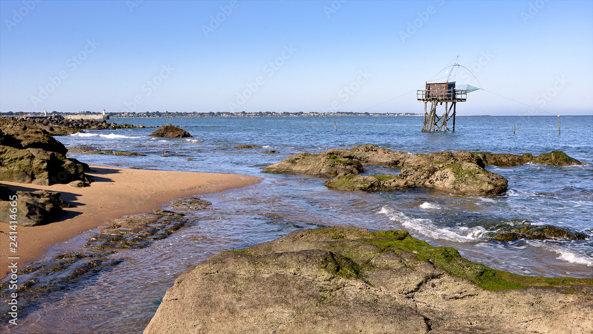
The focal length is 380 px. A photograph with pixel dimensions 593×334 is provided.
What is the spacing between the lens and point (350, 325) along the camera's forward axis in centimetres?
374

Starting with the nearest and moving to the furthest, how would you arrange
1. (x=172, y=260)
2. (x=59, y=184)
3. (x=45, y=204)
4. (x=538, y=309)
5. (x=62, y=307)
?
(x=538, y=309) < (x=62, y=307) < (x=172, y=260) < (x=45, y=204) < (x=59, y=184)

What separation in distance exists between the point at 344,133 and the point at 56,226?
62.9 meters

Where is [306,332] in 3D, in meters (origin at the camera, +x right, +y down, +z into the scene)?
(0.10, 1.67, 3.79)

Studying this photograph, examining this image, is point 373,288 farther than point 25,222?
No

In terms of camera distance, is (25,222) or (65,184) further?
(65,184)

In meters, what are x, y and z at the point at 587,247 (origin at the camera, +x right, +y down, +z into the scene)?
(6.64, 1.84, 8.56)

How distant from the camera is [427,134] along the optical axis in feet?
189

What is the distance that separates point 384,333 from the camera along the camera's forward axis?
3.61 m

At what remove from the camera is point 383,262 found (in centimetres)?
461

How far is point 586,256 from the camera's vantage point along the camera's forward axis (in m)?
7.98

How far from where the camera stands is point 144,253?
765cm

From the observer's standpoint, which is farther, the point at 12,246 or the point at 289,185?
the point at 289,185

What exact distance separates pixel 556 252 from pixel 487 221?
2.45 meters

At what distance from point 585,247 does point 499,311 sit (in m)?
6.65

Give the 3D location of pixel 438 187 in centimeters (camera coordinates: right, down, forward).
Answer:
(594, 84, 1573)

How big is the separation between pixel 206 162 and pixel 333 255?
71.2 feet

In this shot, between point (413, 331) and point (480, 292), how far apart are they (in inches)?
37.9

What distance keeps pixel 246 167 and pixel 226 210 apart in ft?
38.0

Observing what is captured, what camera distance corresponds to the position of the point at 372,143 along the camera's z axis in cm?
4559

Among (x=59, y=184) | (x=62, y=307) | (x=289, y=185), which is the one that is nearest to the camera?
(x=62, y=307)

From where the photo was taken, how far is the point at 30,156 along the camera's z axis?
12383 millimetres

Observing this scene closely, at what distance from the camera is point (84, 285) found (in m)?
6.15
